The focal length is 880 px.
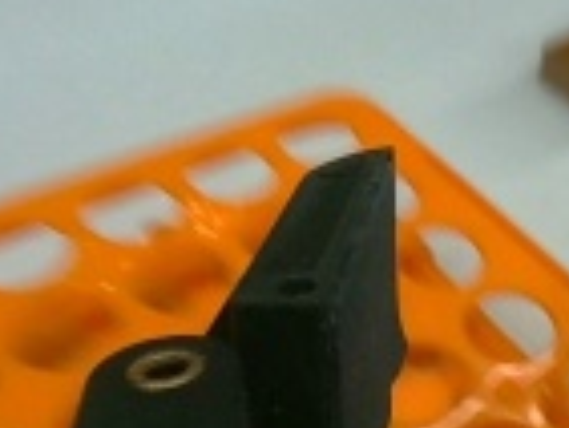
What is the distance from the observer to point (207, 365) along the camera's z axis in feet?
0.247

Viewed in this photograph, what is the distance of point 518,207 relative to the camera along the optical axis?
0.258 meters

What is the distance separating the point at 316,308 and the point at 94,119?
22.7 cm

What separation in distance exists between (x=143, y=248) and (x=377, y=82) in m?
0.144

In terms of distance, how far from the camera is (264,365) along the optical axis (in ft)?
0.257

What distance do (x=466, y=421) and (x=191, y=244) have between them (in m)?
0.067

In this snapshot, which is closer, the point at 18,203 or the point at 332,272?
the point at 332,272

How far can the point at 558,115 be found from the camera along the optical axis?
29.2 centimetres

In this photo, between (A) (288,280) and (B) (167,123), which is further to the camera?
(B) (167,123)

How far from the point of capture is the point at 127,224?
0.205 meters

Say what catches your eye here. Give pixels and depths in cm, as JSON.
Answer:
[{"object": "orange rack", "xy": [6, 373], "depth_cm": 16.4}]

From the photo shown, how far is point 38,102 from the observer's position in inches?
11.77

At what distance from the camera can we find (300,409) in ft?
0.258

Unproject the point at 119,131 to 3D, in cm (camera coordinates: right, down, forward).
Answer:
(-4.8, -2.5, 28.7)

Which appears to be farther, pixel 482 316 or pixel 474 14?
pixel 474 14

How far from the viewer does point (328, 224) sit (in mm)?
89

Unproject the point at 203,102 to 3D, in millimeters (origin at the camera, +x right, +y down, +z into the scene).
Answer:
(-24, -36, 298)
